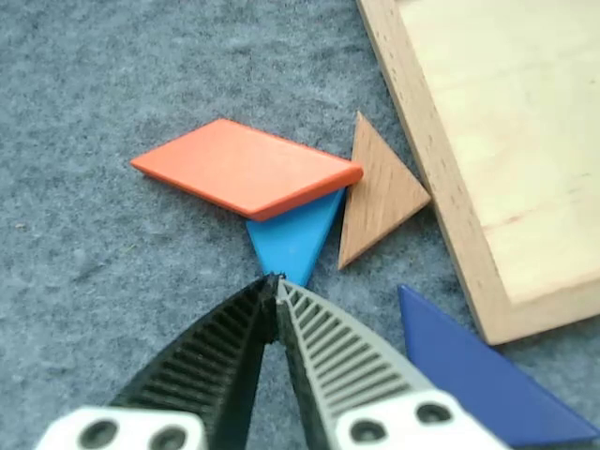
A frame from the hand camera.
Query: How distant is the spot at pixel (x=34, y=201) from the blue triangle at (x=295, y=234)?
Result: 95 millimeters
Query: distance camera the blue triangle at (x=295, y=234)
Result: 123 millimeters
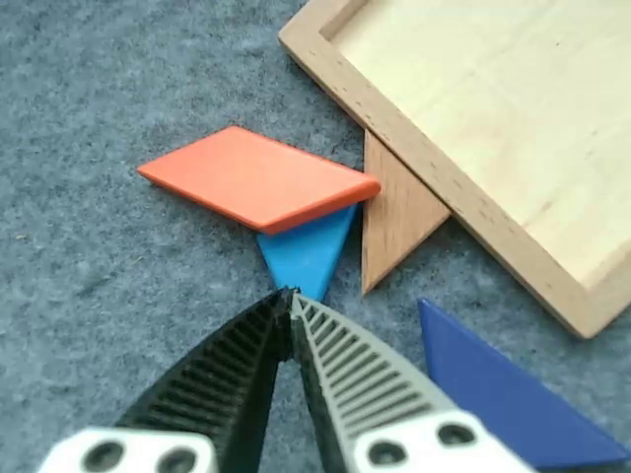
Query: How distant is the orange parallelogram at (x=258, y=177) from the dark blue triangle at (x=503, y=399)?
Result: 85 millimeters
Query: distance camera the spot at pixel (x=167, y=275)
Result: 139 millimeters
